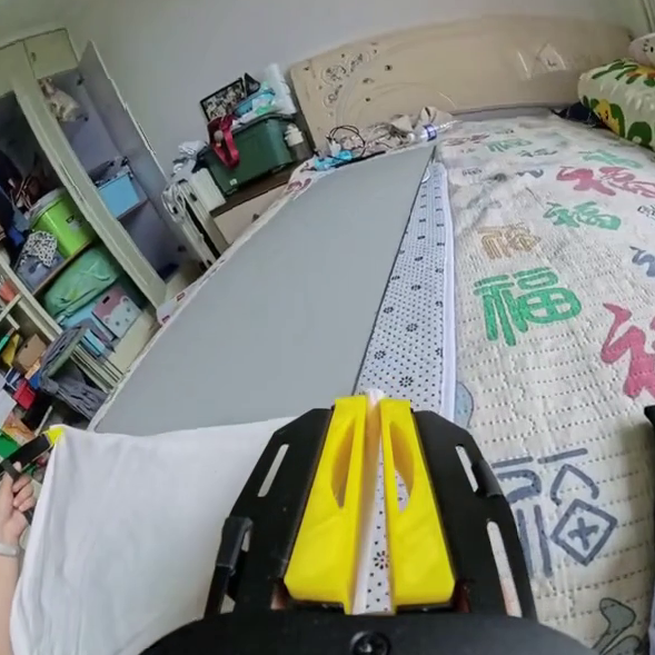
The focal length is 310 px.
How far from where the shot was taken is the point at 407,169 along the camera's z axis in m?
0.84

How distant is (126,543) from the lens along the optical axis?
0.728 feet

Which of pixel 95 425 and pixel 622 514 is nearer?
pixel 622 514

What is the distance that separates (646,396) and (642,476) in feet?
0.21

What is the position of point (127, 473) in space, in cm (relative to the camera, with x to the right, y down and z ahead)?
(-23.8, 14.9, 29.9)

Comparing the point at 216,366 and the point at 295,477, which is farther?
the point at 216,366

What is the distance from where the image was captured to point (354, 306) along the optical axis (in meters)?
0.35

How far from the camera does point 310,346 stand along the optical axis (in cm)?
31.6

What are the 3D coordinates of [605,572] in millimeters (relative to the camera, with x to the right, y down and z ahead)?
(143, 118, 84)

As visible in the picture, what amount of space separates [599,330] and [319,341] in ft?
0.86

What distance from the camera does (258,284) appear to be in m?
0.52

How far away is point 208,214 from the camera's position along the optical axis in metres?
1.93

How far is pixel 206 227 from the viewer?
1.98 meters

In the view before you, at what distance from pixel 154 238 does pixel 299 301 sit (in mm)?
2862

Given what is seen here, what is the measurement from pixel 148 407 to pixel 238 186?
6.253 feet

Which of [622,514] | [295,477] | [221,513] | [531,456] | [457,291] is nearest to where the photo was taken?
[295,477]

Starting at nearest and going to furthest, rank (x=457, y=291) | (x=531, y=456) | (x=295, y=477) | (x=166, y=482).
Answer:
(x=295, y=477), (x=531, y=456), (x=166, y=482), (x=457, y=291)

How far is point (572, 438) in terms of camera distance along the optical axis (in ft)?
0.50

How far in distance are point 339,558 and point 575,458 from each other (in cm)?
17.5

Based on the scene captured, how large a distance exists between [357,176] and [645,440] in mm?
1053

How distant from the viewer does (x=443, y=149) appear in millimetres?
995

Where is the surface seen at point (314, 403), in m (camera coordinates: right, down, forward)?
(-0.012, 0.061, 0.252)

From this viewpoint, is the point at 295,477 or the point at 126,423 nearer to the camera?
the point at 295,477
